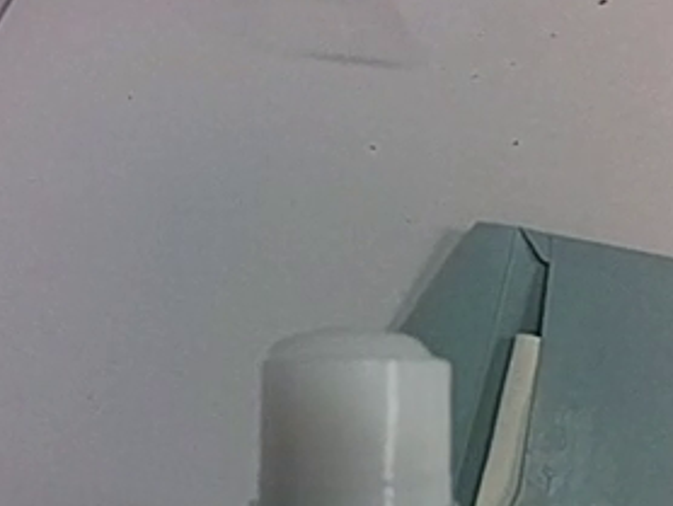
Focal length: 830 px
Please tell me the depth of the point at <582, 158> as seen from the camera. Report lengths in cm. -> 36.3 centimeters
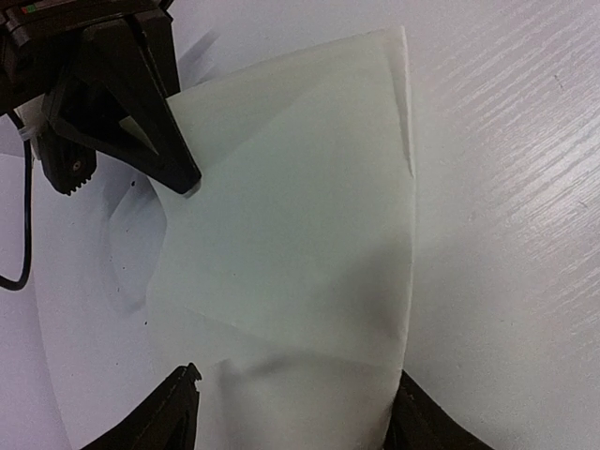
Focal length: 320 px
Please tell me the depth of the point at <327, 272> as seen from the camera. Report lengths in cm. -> 11.0 centimeters
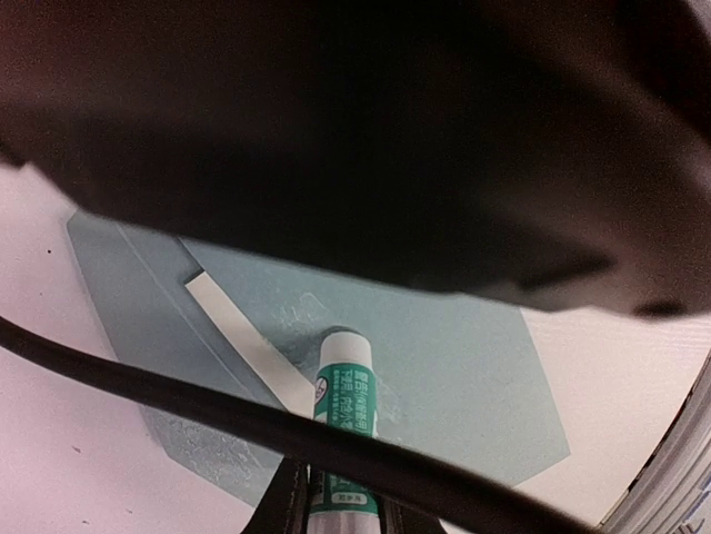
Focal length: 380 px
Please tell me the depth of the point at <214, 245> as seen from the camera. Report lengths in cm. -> 11.8 centimeters
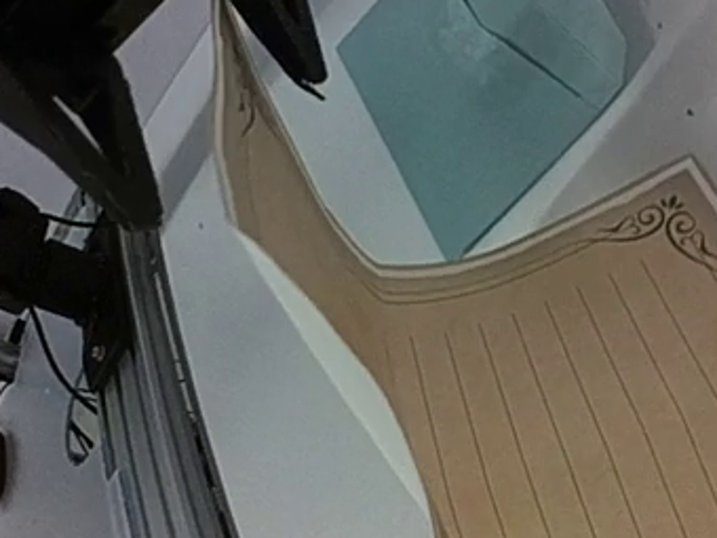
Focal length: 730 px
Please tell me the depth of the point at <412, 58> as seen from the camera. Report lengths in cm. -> 40.6 centimeters
